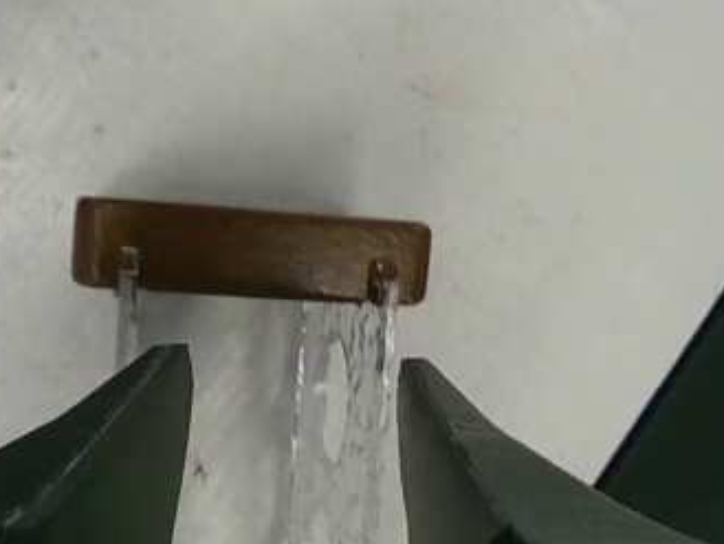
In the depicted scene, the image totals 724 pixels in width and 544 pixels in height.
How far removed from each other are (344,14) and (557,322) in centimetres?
11.8

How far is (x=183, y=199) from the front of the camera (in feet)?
0.798

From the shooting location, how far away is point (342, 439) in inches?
10.40

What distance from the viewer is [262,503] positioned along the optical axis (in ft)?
0.847

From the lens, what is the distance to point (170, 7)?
0.779 feet

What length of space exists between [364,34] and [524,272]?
0.089m

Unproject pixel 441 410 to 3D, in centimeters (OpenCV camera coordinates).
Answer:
(1.0, 1.8, 11.3)

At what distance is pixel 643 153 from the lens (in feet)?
0.938

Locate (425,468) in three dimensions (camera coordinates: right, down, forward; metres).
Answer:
(0.008, 0.025, 0.113)

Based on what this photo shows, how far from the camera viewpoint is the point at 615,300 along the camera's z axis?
28.8 cm

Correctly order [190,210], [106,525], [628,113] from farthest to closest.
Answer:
[628,113] > [190,210] > [106,525]

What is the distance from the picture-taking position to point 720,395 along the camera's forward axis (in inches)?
11.92

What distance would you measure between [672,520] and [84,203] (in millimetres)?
228

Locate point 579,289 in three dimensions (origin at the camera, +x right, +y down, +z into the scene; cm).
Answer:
(7.0, 0.6, 28.3)

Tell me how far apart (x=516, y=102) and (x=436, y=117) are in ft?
0.088

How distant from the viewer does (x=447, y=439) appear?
10.3 centimetres

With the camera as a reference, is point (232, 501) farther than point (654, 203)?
No

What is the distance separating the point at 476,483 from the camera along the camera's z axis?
3.53 inches

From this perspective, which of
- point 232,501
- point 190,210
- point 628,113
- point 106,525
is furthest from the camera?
point 628,113

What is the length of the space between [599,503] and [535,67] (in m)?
0.207

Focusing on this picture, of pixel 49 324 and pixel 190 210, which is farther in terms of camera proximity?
pixel 49 324
